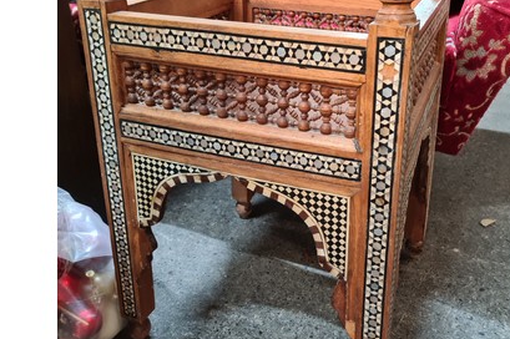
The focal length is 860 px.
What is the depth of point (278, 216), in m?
1.607
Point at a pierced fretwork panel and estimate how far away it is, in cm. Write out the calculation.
Position in the image: (242, 97)
Endpoints: (122, 80), (354, 112)
Size in the image = √((354 − 122)² + (112 − 80)²) = 234 px
Actual size ≈ 28.7 cm
Distance = focal length × actual size ÷ size in the image = 860 × 28.7 ÷ 234 = 105.5 cm
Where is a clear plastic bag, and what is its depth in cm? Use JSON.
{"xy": [82, 286], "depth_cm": 117.8}
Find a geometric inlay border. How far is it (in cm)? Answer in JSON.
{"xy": [379, 205], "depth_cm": 99.0}
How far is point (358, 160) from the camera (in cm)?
98.1
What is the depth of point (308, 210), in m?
1.033
